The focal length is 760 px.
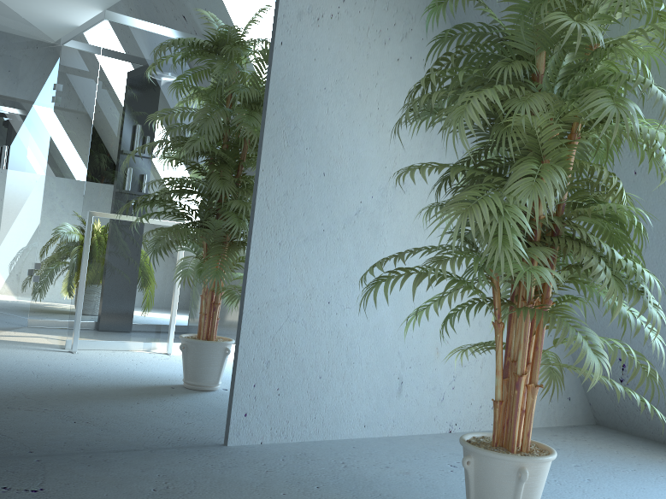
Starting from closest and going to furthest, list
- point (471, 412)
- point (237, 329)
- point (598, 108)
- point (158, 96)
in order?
point (598, 108), point (158, 96), point (237, 329), point (471, 412)

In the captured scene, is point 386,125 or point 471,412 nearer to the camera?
point 386,125

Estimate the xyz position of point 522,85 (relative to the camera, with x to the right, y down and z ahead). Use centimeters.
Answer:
(54, -46, 212)

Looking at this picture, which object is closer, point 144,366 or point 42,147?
point 42,147

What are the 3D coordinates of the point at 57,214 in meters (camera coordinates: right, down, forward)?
(-0.89, -0.11, 2.51)

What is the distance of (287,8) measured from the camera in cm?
291

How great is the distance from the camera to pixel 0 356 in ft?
7.99

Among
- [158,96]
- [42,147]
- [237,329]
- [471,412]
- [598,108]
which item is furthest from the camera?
[471,412]

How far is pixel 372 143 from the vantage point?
3168 mm

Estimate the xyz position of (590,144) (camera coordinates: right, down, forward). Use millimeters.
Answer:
(751, -306, 2178)

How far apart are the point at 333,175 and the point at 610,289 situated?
1382mm

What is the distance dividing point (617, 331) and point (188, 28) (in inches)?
94.3

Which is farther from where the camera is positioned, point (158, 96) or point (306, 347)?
point (306, 347)

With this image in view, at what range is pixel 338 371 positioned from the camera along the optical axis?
314cm

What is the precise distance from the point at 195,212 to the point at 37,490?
1058 millimetres

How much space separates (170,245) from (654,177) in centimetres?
189

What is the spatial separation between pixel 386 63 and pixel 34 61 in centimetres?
139

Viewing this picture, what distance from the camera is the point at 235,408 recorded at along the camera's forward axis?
9.46 feet

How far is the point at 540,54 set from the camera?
2.20m

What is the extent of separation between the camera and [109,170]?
259cm

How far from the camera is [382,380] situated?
10.7ft

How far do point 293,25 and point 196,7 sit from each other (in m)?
0.39

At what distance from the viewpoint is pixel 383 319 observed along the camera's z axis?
3.25 meters
